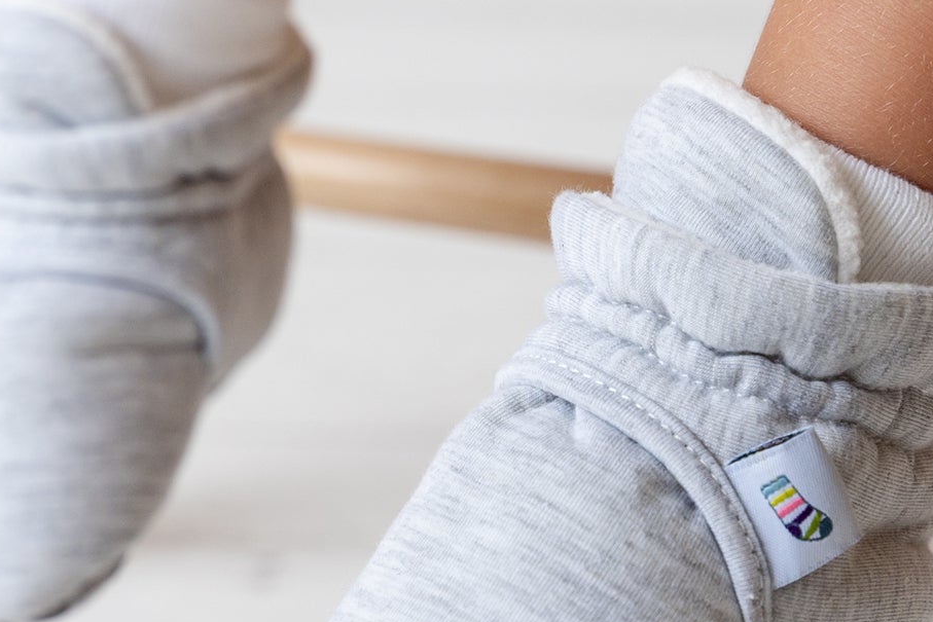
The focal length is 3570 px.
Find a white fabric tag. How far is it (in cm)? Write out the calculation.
Pixel: (794, 504)
Edge pixels: (776, 440), (815, 570)
Apparent size = sqrt((815 - 776)^2 + (570 - 440)^2) = 136 px
Actual size ≈ 2.1 cm
Depth = focal length * actual size / apparent size = 3570 * 2.1 / 136 = 55.1 cm
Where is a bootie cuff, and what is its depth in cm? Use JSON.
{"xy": [776, 306], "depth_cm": 55.9}
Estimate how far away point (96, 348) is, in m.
0.709
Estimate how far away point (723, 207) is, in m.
0.567
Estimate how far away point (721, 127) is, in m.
0.570
